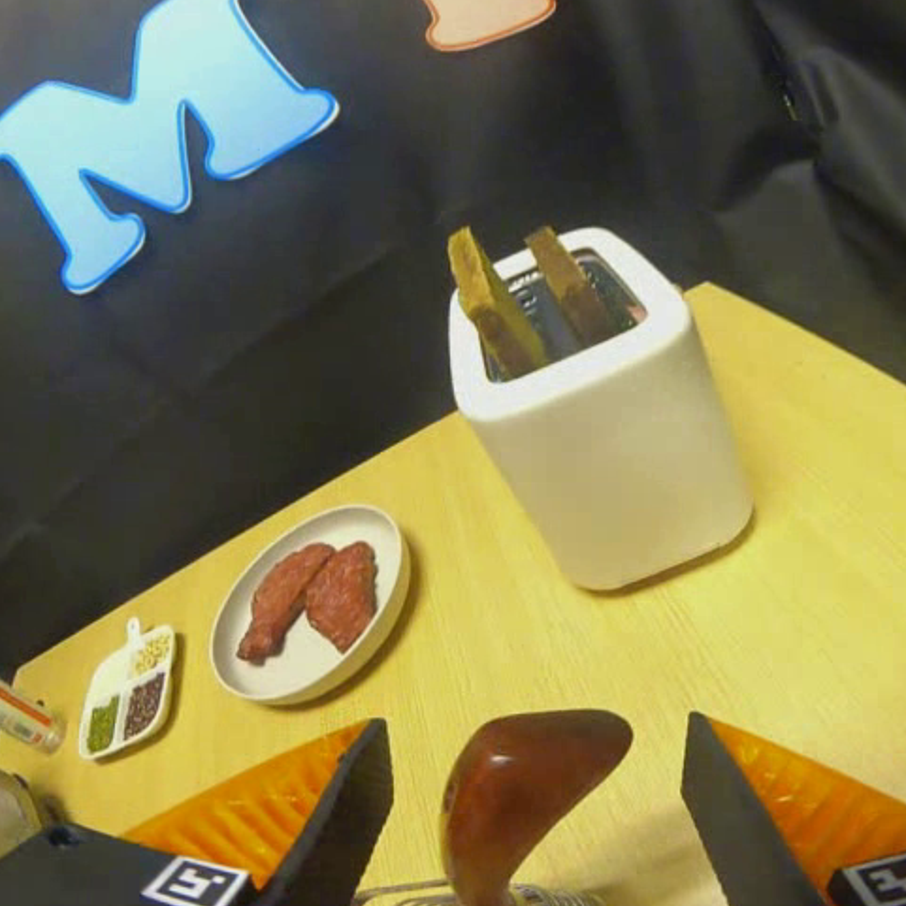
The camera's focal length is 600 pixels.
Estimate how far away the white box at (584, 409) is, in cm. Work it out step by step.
Real size ~ 10.4 cm
Edges: (485, 448), (710, 361)
Size in the image = sqrt((710 - 485)**2 + (448 - 361)**2) = 241 px
Depth = focal length * real size / size in the image = 600 * 10.4 / 241 = 25.9 cm
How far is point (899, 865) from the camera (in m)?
0.061
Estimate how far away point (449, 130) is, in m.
0.516
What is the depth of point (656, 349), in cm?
23.0
